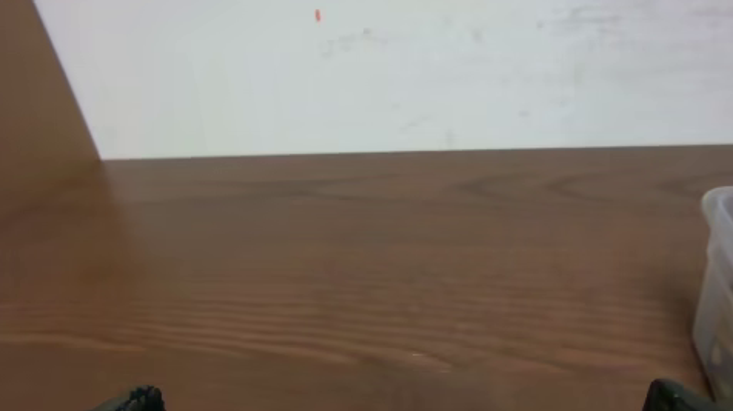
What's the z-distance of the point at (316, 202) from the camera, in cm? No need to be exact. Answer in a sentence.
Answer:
The camera is separated from the point at (316, 202) by 54 cm.
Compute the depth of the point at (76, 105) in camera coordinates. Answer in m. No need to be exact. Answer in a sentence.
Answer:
In camera coordinates, the point at (76, 105) has a depth of 0.70 m.
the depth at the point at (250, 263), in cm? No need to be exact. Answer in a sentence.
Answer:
Seen from the camera, the point at (250, 263) lies at a depth of 45 cm.
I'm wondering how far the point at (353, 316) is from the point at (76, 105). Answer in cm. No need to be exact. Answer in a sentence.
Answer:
The segment joining the point at (76, 105) and the point at (353, 316) has a length of 55 cm.
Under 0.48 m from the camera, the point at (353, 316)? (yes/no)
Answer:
yes
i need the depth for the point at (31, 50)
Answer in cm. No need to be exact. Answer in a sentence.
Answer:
From the lens, the point at (31, 50) is about 64 cm away.
